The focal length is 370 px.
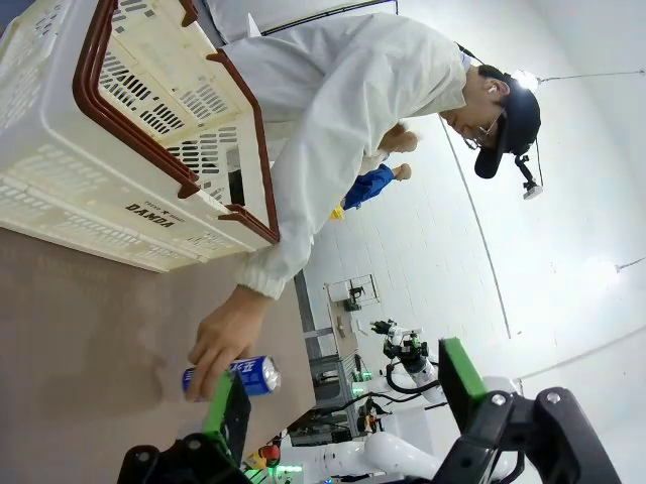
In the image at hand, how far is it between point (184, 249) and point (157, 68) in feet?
0.854

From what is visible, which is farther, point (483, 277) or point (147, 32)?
point (483, 277)

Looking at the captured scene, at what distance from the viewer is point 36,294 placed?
0.289 m

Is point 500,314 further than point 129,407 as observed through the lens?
Yes

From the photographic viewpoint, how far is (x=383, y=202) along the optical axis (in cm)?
459.4

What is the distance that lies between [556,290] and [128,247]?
457.2 cm

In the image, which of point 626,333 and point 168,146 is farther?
point 626,333

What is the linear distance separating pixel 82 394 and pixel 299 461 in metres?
0.848

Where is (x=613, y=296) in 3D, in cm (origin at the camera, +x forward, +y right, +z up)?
(350.5, 361.1, -61.0)

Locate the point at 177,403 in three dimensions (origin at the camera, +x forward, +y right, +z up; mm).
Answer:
(480, -217, -232)

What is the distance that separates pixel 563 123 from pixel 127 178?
17.420ft

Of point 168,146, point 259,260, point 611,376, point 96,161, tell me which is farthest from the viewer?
point 611,376

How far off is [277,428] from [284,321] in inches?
13.90

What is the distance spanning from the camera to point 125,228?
35.0 cm

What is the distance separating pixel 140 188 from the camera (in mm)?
279

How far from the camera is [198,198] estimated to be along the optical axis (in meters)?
0.324

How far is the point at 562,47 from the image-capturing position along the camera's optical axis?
13.315 ft

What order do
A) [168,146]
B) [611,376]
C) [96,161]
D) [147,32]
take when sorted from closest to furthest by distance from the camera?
1. [96,161]
2. [147,32]
3. [168,146]
4. [611,376]

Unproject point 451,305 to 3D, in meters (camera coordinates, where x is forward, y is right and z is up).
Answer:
(4.182, 1.546, -0.686)

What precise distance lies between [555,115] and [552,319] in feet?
8.882

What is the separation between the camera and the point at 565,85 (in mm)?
4033

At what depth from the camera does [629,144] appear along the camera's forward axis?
3628mm

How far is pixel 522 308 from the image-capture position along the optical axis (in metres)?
3.884
